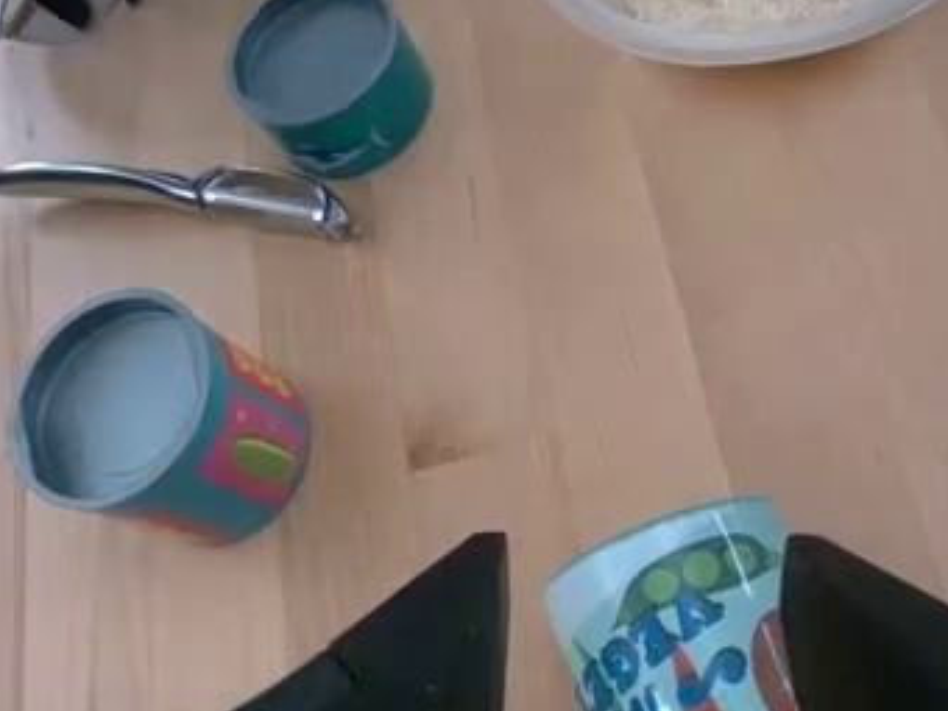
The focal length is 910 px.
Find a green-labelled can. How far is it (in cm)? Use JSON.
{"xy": [327, 71], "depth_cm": 30.7}
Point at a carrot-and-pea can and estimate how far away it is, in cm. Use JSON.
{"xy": [662, 603], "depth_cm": 19.3}
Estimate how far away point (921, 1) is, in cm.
25.2
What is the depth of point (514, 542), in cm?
26.9
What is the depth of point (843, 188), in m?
0.281
